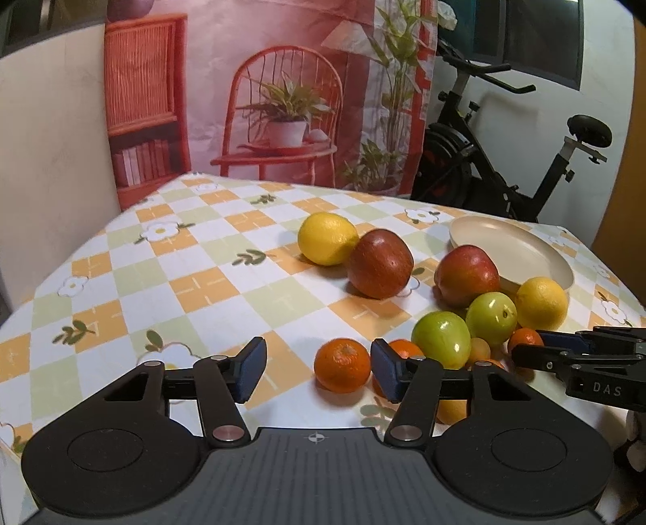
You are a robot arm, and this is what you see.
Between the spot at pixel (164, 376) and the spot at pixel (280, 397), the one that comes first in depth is the spot at pixel (164, 376).
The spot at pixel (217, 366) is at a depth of 3.8 inches.
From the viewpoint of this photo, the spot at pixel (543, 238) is 18.1 inches away.
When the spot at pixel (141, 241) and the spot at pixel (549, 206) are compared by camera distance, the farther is the spot at pixel (549, 206).
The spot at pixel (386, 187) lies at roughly 50.7 inches from the camera.
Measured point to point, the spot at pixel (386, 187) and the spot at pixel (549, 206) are 34.0 inches apart.
